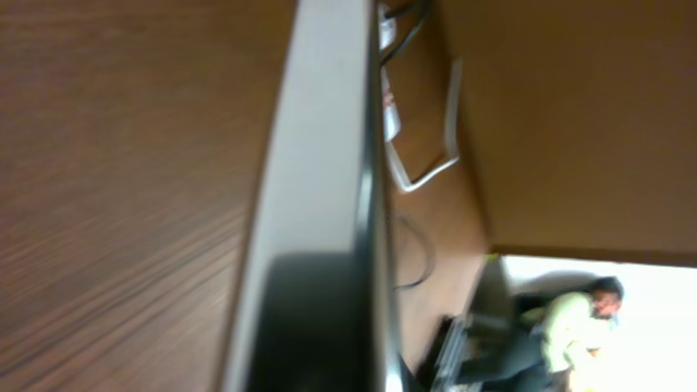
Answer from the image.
**Need depth of the surface at (453, 119) from the camera.**
70.3 cm.

**which is nearer, the surface at (28, 75) or the surface at (142, 75)**
The surface at (28, 75).

**Which is closer to where the photo was taken from, the surface at (231, 256) or the surface at (635, 199)?**
The surface at (231, 256).

**The surface at (502, 161) or the surface at (24, 211), farther from camera?**
The surface at (502, 161).

